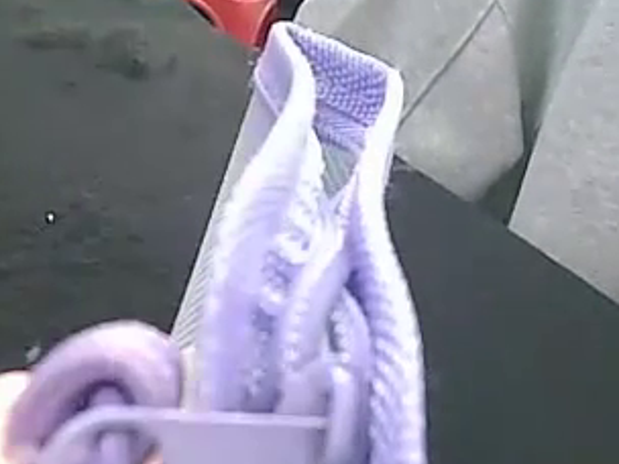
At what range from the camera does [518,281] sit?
0.515 m

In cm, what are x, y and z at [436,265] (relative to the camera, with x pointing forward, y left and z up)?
(51.0, -7.1, -1.9)

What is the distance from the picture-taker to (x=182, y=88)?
61.2 centimetres

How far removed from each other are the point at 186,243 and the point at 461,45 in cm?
33.5

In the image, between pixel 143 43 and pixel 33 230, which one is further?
pixel 143 43

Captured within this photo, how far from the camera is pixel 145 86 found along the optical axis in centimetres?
60.3

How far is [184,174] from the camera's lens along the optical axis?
0.528m

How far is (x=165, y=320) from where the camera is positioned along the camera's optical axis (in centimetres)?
42.1

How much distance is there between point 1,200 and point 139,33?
238 millimetres

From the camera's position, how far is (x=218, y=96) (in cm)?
61.6

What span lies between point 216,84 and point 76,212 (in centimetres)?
18.8

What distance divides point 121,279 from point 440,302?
166 millimetres

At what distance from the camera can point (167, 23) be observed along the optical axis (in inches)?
27.25

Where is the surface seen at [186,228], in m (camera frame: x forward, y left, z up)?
(0.483, 0.065, 0.001)

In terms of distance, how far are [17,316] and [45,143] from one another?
14.9cm

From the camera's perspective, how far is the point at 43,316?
0.406 meters

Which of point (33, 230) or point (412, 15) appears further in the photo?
point (412, 15)

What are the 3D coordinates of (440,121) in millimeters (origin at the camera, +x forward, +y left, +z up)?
(736, -105, 88)

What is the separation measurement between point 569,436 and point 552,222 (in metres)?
0.278

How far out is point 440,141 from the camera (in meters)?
0.735
